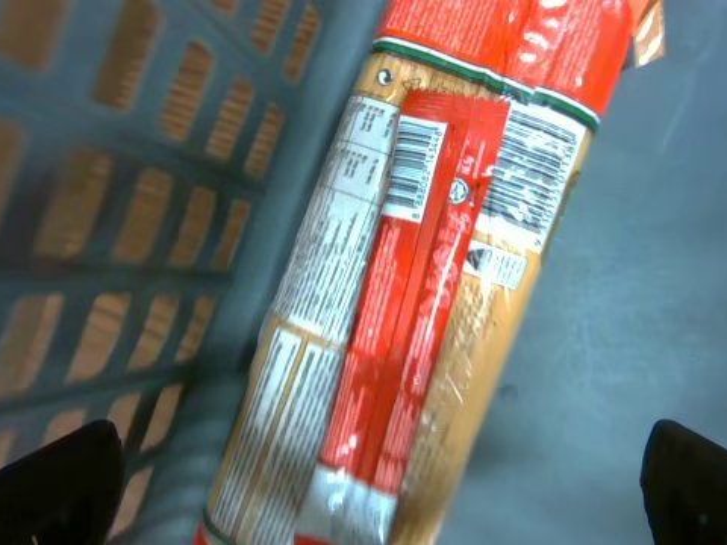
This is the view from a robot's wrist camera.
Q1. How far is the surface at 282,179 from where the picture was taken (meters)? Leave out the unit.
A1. 0.196

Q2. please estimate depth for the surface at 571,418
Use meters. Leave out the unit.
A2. 0.186

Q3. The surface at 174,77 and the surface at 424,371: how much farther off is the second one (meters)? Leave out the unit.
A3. 0.027

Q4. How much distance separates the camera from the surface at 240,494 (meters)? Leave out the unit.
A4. 0.172

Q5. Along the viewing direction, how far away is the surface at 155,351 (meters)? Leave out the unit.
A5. 0.167

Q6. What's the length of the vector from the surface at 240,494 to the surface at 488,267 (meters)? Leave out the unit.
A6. 0.116

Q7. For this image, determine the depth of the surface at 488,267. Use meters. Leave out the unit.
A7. 0.159

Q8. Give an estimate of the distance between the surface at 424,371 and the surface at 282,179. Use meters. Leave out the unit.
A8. 0.095

